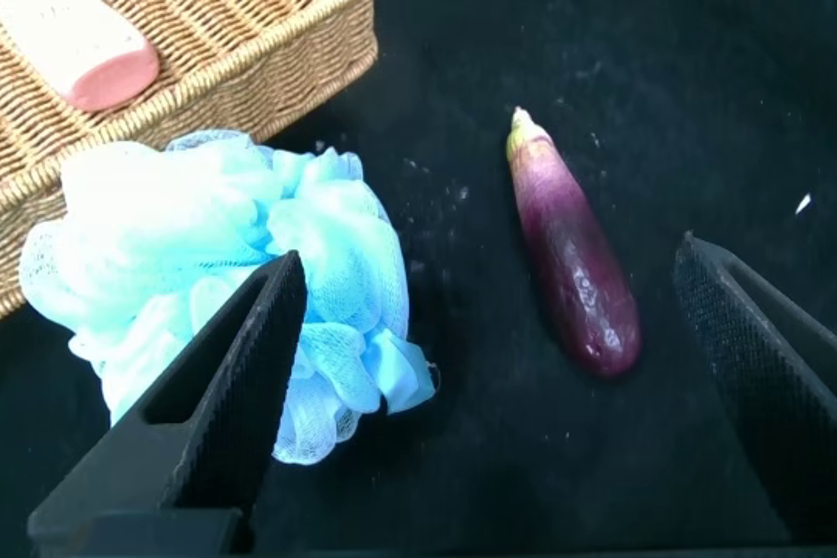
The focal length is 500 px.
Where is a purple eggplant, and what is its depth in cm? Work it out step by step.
Location: (588, 295)
Endpoints: (531, 257), (599, 227)
Size in the image = sqrt((599 - 531)**2 + (257 - 227)**2) = 74 px
True size ~ 3.9 cm
Depth = focal length * true size / size in the image = 500 * 3.9 / 74 = 26.4 cm
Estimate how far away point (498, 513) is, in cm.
23.9
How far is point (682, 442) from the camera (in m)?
0.26
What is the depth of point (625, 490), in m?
0.25
